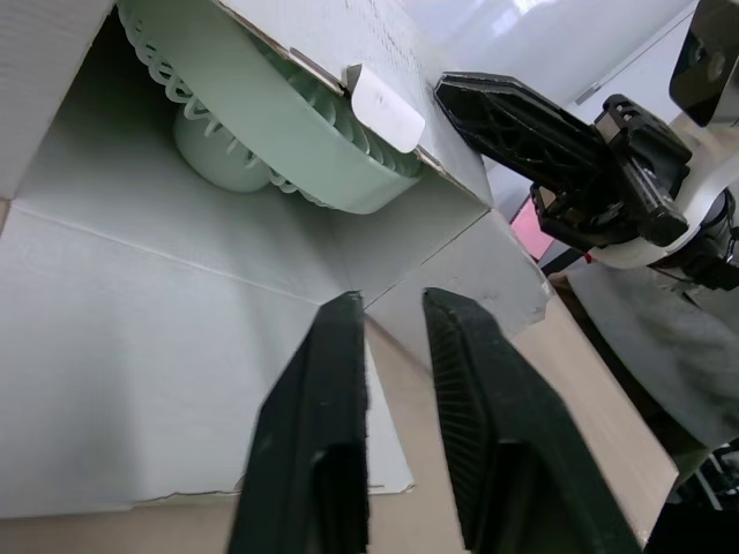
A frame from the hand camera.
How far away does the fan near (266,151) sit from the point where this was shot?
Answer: About 0.148 m.
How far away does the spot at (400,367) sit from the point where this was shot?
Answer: About 0.231 m.
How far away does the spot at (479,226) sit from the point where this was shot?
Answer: About 0.200 m.
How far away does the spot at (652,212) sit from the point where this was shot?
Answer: About 0.160 m.
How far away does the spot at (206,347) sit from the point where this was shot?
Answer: About 0.142 m.
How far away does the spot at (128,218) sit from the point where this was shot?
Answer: About 0.149 m.
